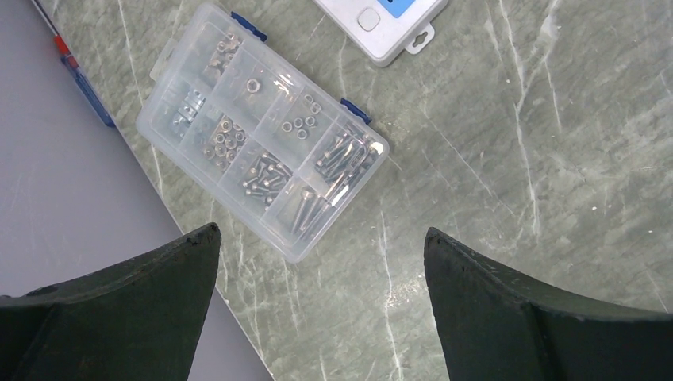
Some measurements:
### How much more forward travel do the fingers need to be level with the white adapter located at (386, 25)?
Around 19.0 cm.

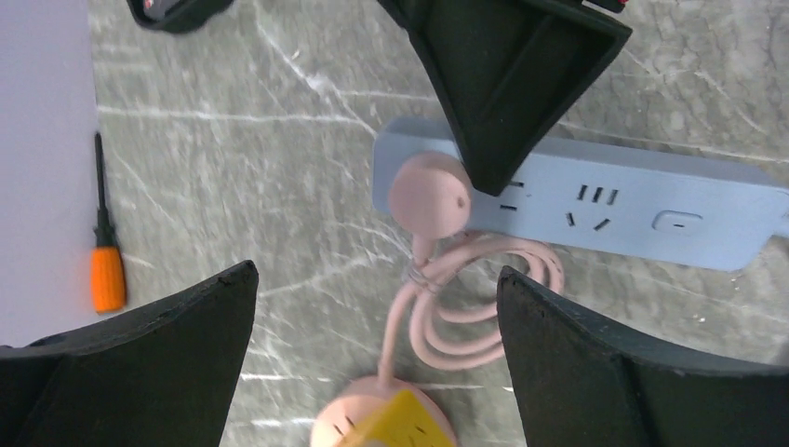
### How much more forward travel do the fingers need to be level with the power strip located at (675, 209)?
Around 3.3 cm.

